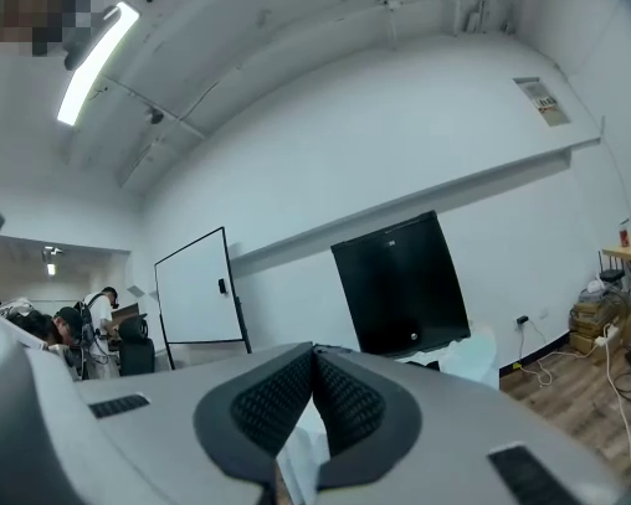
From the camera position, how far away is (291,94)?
1.474 m

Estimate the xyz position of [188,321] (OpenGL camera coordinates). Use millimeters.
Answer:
(-1173, -645, -1470)

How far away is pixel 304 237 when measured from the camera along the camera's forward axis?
146.3cm

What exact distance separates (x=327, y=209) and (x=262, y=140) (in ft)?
3.120

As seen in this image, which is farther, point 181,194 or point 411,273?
point 181,194

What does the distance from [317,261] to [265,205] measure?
2.010ft

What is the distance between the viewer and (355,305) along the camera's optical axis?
0.670 metres

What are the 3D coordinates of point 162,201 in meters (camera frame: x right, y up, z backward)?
(-2.124, 0.707, -2.108)

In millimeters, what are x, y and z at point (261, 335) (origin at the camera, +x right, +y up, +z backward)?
(-477, -740, -1543)

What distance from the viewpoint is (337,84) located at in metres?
1.315

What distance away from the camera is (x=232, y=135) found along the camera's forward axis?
168.3 cm

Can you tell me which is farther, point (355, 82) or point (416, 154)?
point (355, 82)

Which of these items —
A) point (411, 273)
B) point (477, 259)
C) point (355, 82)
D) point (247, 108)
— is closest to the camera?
point (411, 273)

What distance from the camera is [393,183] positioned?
112.7 cm

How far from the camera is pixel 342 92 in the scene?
4.238 feet

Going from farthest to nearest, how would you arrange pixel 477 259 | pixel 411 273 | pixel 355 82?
pixel 355 82 → pixel 477 259 → pixel 411 273

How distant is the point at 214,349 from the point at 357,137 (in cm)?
235.9

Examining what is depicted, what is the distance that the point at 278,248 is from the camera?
1.535 metres

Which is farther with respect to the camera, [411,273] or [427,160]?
[427,160]

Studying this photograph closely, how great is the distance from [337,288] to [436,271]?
0.838 m

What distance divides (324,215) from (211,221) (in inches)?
44.97

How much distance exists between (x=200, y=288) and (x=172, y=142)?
6.264 feet

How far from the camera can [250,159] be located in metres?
1.553
